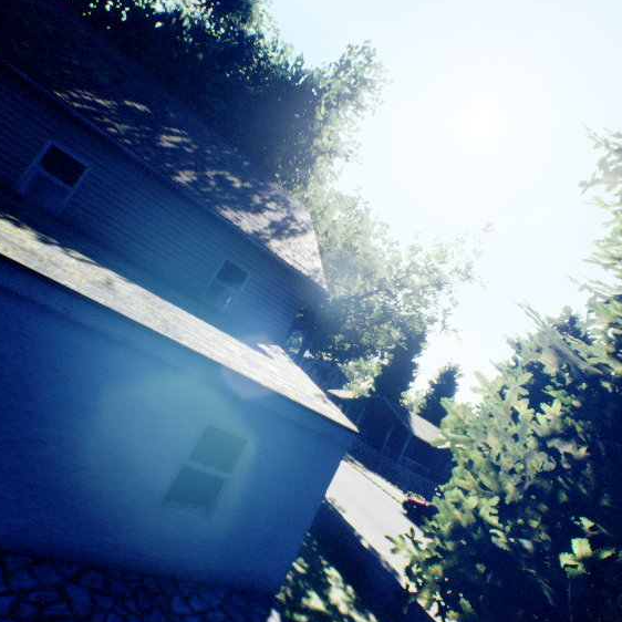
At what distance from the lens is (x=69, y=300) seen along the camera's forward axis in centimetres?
470

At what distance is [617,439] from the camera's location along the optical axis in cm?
536

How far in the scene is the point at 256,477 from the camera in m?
6.39

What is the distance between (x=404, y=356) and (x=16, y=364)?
166ft

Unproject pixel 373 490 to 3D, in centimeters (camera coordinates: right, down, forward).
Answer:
(382, 1113, 2195)

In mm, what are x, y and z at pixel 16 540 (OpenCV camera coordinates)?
(-3995, 3103, 4670)

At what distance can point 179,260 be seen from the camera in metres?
10.1

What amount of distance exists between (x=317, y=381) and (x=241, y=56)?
181 ft

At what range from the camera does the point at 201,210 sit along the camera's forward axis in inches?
402

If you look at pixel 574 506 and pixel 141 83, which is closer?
pixel 574 506

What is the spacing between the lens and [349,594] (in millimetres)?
8287

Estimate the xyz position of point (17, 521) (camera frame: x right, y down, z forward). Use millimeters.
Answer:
(-3967, 2839, 4657)

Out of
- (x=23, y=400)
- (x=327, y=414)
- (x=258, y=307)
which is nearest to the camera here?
(x=23, y=400)

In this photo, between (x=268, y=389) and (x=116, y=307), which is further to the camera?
(x=268, y=389)

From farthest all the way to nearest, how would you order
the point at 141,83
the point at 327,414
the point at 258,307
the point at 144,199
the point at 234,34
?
the point at 234,34, the point at 141,83, the point at 258,307, the point at 144,199, the point at 327,414

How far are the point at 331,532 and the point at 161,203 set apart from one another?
10784 mm

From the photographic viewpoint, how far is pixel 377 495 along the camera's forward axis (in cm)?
2135

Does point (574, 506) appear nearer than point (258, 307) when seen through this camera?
Yes

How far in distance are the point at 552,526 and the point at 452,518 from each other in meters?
2.09

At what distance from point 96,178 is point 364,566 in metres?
12.2

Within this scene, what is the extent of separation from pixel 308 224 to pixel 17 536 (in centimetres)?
1409

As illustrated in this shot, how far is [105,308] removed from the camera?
4.87 metres

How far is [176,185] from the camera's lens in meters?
9.51
